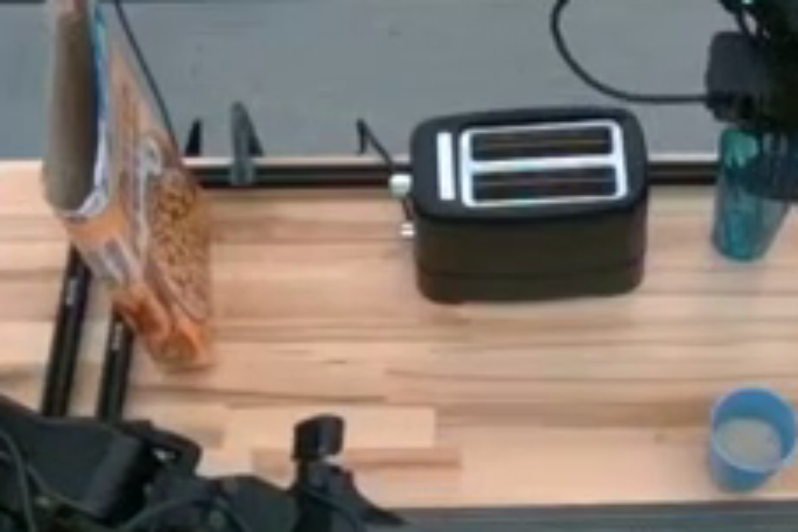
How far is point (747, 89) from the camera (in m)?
0.853
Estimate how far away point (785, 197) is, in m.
0.885
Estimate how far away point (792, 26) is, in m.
0.774
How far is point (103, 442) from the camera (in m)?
0.765
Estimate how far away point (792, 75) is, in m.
0.833
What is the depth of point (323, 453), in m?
0.868
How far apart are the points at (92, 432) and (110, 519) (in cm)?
6.1
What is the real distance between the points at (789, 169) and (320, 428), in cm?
42.2
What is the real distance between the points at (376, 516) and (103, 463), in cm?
22.5
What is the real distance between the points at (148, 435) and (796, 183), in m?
0.523
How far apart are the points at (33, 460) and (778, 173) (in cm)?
58.3
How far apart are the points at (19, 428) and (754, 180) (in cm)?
56.7
